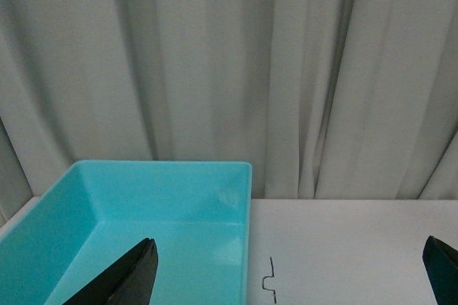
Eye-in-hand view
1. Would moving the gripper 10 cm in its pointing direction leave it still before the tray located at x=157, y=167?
Yep
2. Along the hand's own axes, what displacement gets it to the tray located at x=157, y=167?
14.2 cm to the left, 15.2 cm down, 31.6 cm forward
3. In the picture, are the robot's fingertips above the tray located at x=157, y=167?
Nope
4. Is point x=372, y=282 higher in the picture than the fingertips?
Nope
